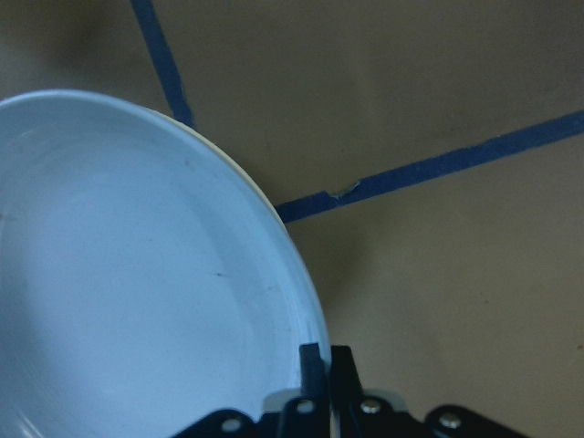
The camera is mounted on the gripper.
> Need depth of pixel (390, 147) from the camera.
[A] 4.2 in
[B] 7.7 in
B
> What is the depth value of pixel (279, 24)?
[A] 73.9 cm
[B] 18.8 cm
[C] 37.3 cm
B
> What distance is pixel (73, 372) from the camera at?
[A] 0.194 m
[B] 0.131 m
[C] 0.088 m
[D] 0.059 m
A
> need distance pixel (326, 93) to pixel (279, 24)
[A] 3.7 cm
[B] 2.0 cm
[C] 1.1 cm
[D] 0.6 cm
A
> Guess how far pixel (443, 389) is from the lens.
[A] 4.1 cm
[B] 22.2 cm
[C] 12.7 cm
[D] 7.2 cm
B
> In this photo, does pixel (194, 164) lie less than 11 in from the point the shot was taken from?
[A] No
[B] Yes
B
